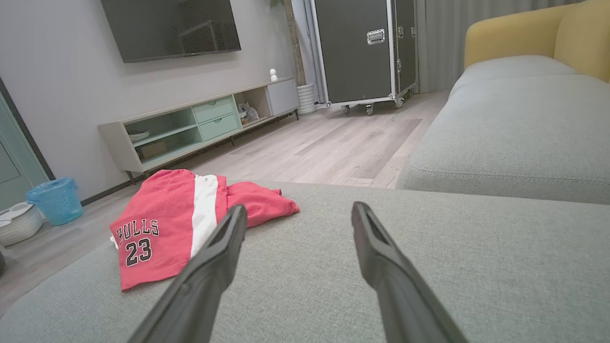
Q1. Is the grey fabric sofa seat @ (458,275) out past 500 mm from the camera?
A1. no

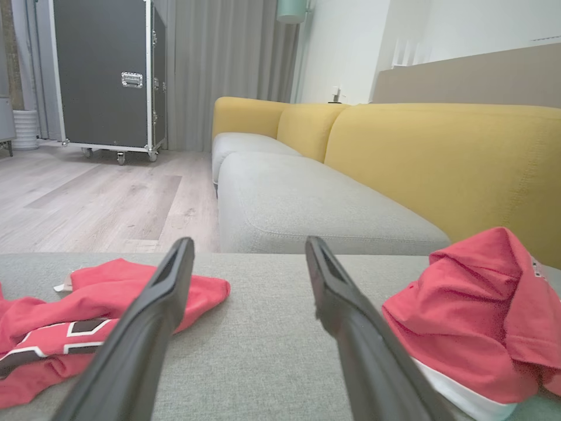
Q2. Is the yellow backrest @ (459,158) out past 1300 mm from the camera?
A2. no

